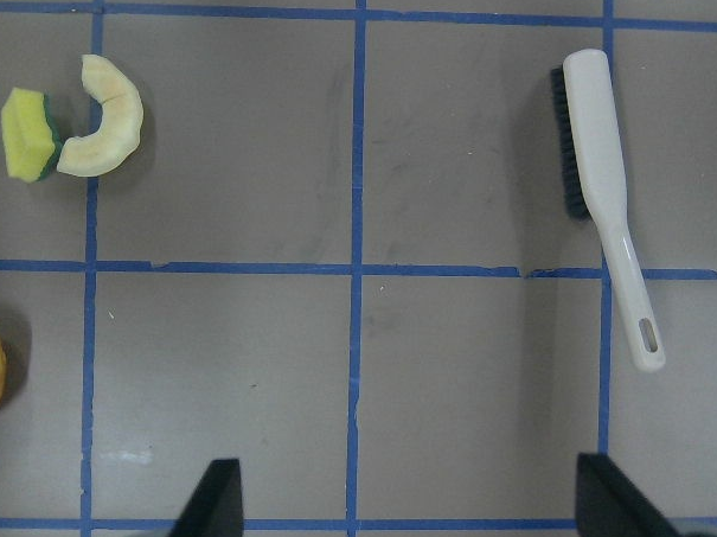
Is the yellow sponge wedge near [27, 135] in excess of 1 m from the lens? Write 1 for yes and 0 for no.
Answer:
0
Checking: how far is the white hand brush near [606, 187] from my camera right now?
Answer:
About 0.459 m
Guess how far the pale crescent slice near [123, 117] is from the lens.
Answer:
About 0.485 m
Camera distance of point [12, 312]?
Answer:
About 0.506 m
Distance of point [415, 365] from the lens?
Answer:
About 0.512 m
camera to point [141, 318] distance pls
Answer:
About 0.508 m
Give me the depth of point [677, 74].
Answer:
About 0.513 m
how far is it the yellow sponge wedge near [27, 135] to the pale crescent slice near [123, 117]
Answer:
About 0.080 m
